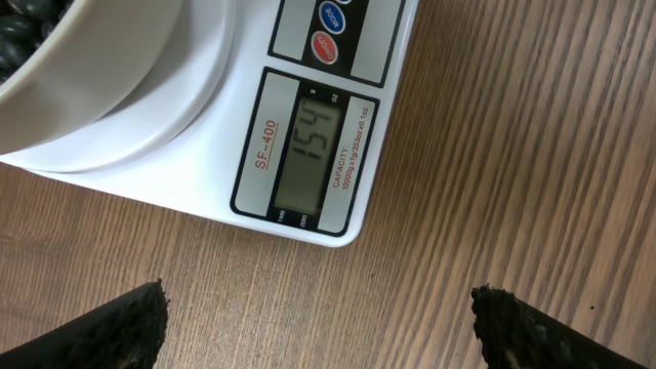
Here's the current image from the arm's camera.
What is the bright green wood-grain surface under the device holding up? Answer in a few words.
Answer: The surface is brown, not green; it holds a white kitchen scale.
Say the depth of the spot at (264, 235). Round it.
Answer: 17 cm
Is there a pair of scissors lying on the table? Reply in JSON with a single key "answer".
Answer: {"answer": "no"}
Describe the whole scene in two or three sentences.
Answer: A white digital kitchen scale sits on a brown wood-grain surface, with a pale bowl of dark, shiny, rounded items on top of it. Two black gripper fingers reach in from the bottom corners of the view.
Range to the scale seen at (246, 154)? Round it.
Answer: 15 cm
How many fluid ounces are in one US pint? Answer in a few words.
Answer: 16 US fluid ounces
